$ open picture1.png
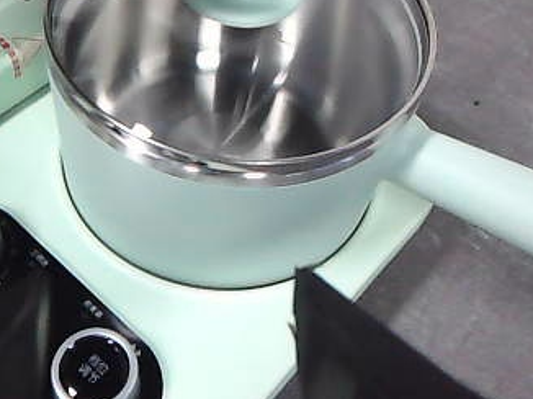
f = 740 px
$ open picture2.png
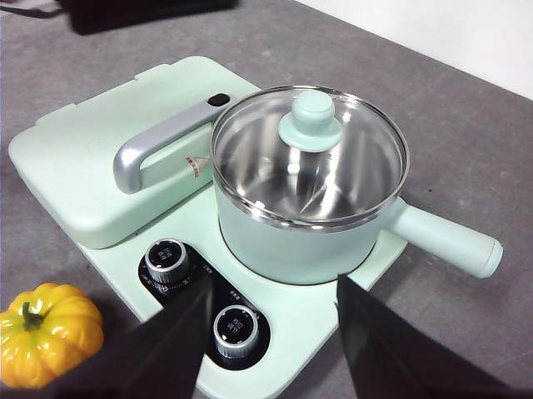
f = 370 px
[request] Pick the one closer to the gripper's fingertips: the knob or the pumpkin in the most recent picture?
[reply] The knob.
